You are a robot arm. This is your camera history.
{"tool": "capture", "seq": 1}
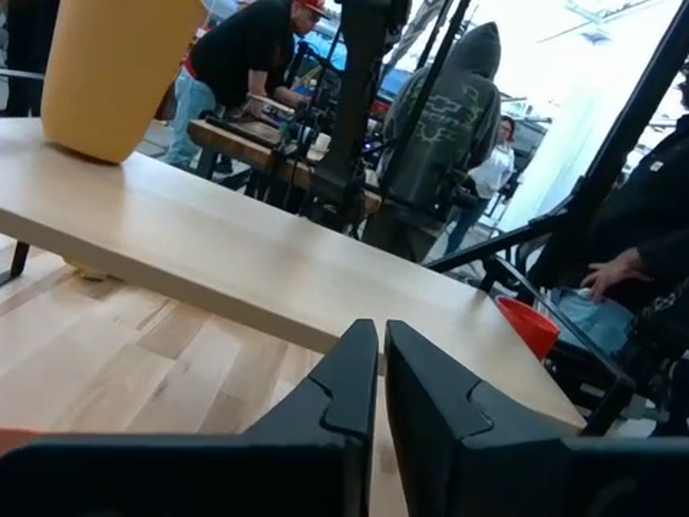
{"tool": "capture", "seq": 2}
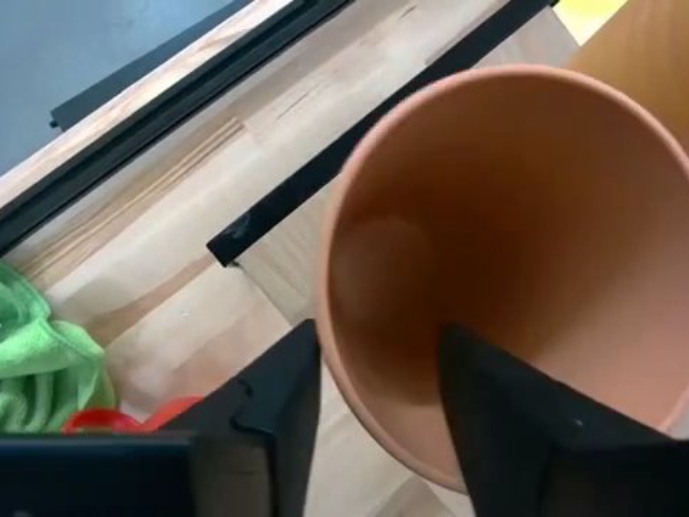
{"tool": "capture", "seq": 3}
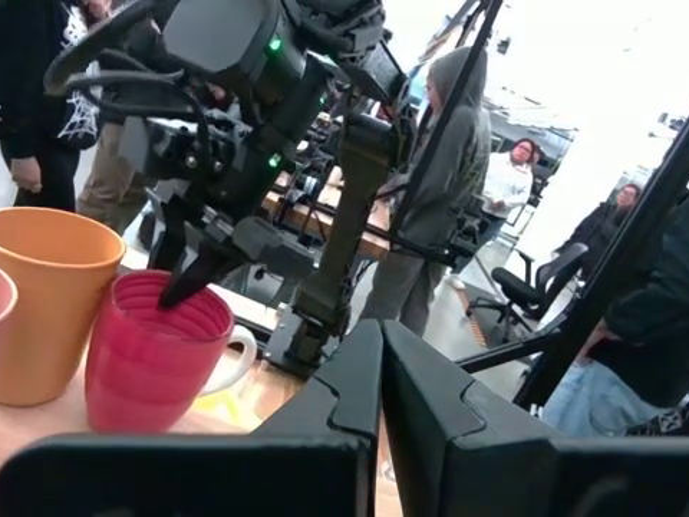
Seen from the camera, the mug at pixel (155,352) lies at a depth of 0.295 m.
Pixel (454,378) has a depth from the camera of 0.073 m.
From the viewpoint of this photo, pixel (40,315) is 0.288 m away.
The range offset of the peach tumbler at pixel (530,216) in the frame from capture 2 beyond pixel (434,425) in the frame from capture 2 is 0.021 m.
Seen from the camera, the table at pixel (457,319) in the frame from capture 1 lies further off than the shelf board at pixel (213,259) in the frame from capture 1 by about 0.086 m.
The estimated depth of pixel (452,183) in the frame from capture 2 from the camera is 0.136 m.
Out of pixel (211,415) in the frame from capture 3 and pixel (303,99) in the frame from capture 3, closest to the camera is pixel (303,99) in the frame from capture 3.
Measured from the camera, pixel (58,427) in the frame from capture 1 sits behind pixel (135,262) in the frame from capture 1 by 0.068 m.
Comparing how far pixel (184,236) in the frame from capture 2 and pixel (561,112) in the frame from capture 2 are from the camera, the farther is pixel (184,236) in the frame from capture 2.
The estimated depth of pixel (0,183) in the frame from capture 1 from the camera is 0.234 m.
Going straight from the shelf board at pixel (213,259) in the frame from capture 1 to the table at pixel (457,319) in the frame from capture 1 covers 0.184 m.
